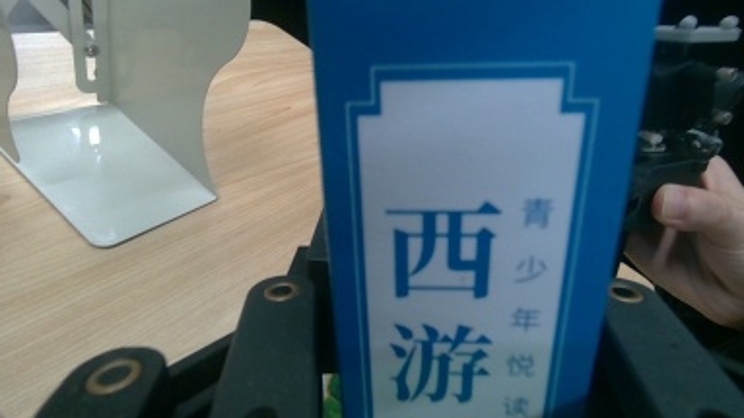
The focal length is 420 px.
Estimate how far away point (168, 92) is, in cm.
29.7
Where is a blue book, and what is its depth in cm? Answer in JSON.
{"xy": [482, 63], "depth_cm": 4.7}
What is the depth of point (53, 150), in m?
0.287
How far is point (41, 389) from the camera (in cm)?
18.9
